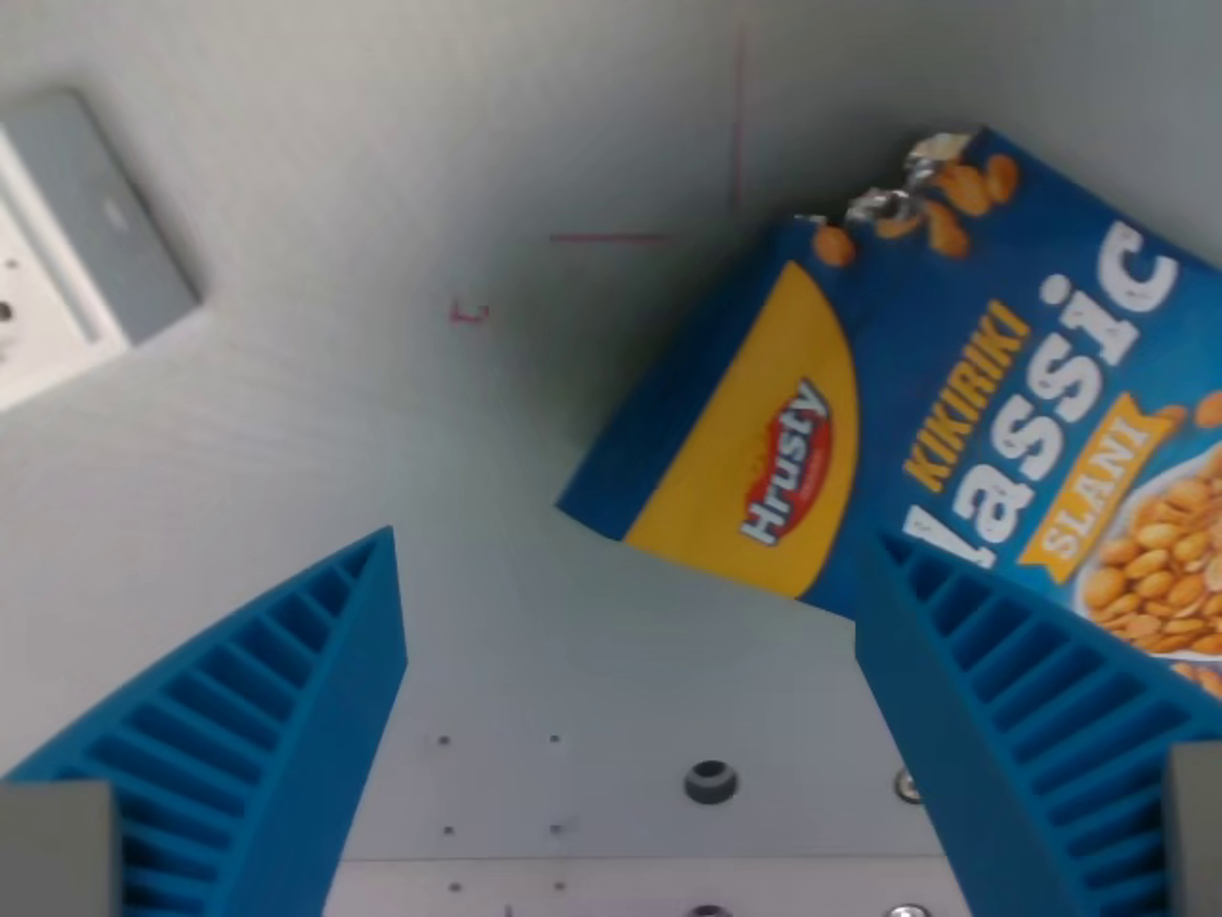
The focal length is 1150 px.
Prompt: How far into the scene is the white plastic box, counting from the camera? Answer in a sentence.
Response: From the viewpoint of this photo, the white plastic box is 0.28 m away.

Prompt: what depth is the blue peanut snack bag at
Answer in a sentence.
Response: The range from the camera to the blue peanut snack bag is 0.30 m.

